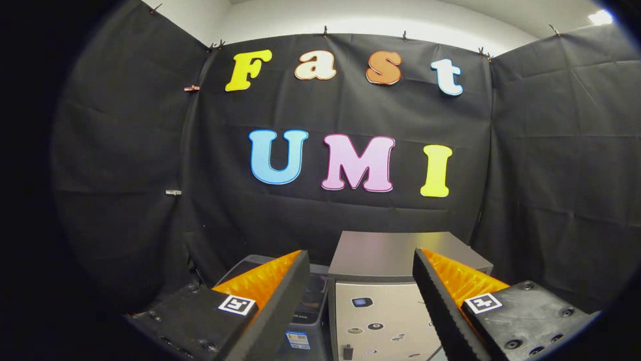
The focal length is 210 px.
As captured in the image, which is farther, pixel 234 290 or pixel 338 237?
pixel 338 237

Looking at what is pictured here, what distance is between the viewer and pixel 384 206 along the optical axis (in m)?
1.012

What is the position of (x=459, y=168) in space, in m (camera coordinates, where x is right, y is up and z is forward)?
(0.718, 0.067, 0.941)

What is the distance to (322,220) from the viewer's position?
105.2 cm

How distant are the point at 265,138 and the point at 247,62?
0.649 m

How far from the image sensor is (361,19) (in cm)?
107.1

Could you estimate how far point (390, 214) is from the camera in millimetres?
1006

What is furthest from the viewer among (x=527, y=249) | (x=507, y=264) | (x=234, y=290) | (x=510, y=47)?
(x=510, y=47)

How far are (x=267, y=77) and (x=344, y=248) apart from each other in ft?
3.736

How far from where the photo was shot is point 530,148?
24.86 inches

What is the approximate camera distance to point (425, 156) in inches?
38.44

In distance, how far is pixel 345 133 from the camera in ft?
3.457

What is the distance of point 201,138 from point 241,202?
0.526 metres

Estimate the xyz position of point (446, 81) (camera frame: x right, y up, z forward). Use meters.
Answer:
(0.712, 0.673, 0.963)

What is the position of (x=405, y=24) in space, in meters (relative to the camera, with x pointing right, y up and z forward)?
(0.522, 1.261, 1.021)

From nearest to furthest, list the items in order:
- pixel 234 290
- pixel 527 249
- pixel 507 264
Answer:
pixel 234 290
pixel 527 249
pixel 507 264

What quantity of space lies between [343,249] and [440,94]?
107.2cm

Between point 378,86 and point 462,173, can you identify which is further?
point 378,86

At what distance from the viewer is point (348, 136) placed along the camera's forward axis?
1051 millimetres

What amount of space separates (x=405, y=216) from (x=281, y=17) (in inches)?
71.83

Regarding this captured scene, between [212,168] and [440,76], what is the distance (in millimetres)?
1478

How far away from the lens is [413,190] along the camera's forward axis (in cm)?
98.8
